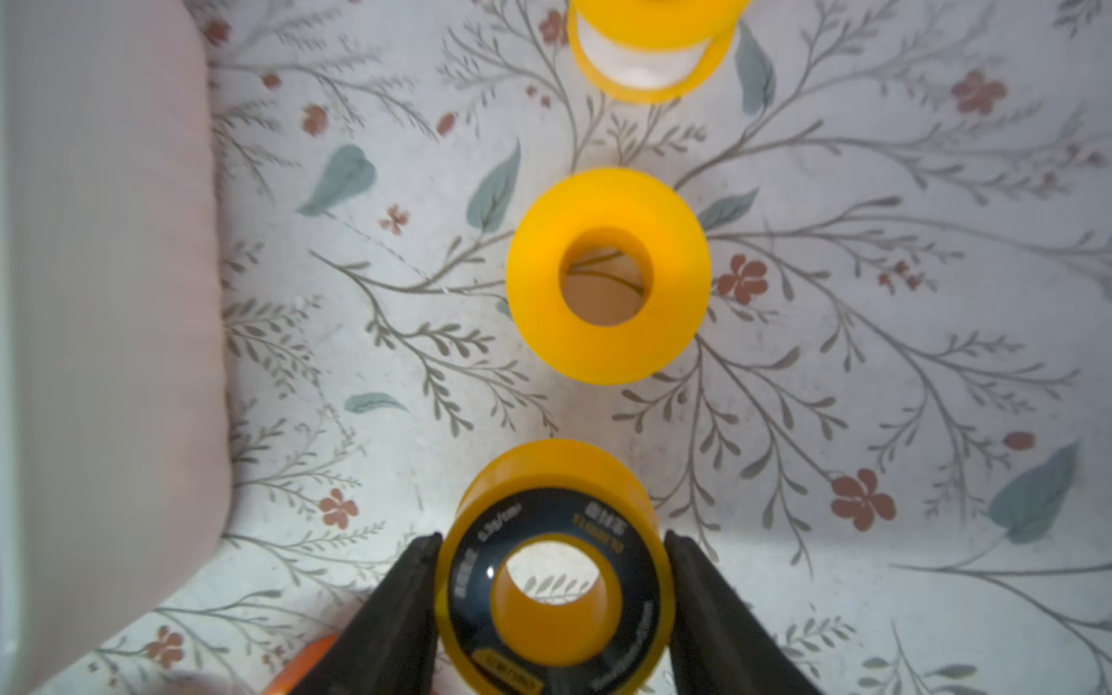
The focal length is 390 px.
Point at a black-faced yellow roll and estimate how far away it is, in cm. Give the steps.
Location: (553, 490)
Edges: (437, 567), (669, 567)
Apparent size = 669 - 437 = 232 px
True size ≈ 5.1 cm
Depth = focal length · true size / apparent size = 390 · 5.1 / 232 = 8.6 cm
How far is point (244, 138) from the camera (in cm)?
15.3
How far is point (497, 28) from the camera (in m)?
0.143
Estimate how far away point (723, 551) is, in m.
0.130
